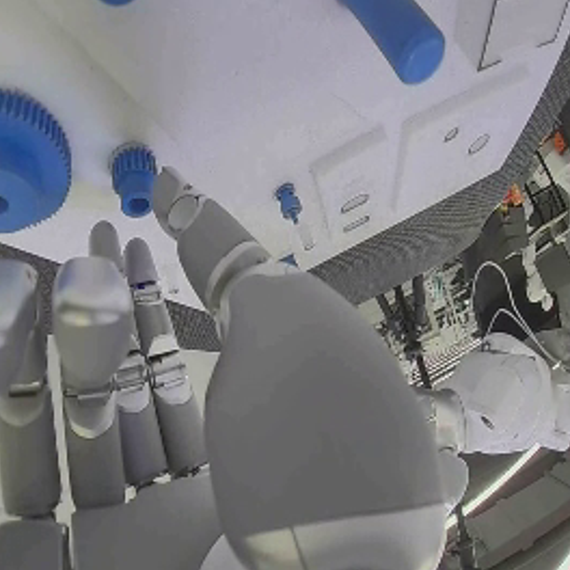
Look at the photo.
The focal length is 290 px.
Input: Can you tell if the point at (439, 184) is closer to the camera than the point at (266, 154)? Answer yes or no.
Output: No.
Input: Is it more than 2 in from the camera to the point at (268, 80)? Answer yes or no.
Output: Yes.
Input: Say how far the point at (363, 141) is from the point at (268, 80). (in inches)
Output: 3.3
Input: At what distance from the camera does the point at (357, 229) appear, in inches?
Output: 11.4
Input: Give me the depth of the point at (324, 206). (in inches)
Output: 8.7
